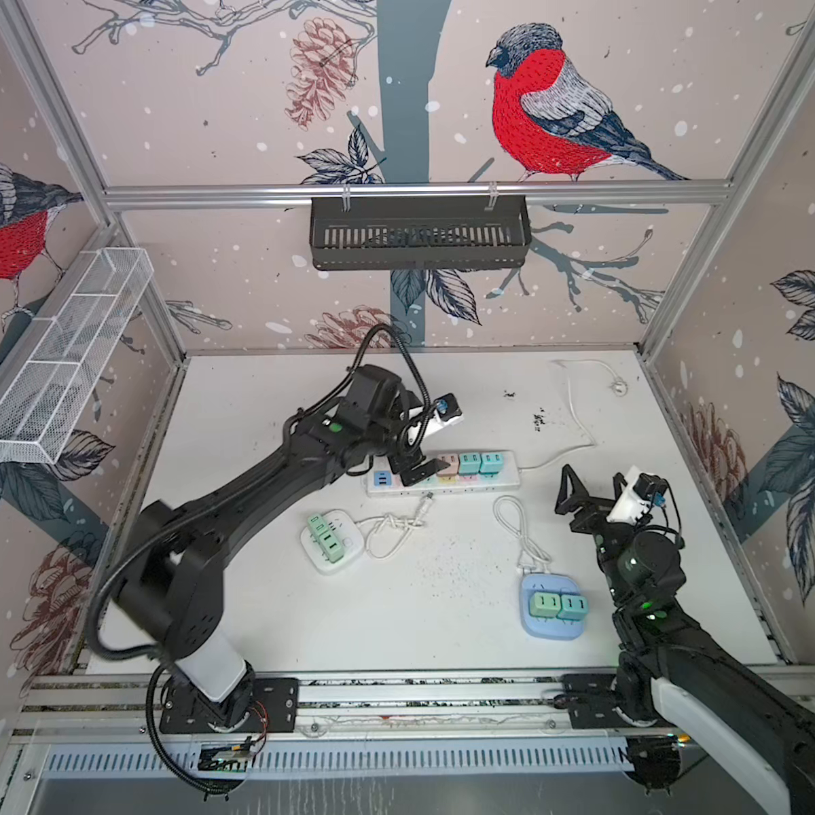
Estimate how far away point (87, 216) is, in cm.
94.1
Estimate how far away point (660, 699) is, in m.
0.623
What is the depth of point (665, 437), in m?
1.073
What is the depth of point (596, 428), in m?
1.080
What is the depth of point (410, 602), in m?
0.865
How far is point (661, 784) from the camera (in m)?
0.680
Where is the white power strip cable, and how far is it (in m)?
(566, 427), 1.083 m
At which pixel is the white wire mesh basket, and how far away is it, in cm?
(55, 369), 77.8 cm
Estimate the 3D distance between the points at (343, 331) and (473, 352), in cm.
33.3
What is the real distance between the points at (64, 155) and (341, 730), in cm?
105.0
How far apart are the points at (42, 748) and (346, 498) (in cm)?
58.4
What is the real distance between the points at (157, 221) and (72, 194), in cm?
15.0
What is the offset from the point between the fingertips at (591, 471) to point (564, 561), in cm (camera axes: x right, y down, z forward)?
-2.1, 17.2, 6.6
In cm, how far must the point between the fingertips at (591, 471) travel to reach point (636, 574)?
21.2
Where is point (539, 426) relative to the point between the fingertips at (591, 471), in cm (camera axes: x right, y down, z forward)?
-0.4, -5.5, 26.4
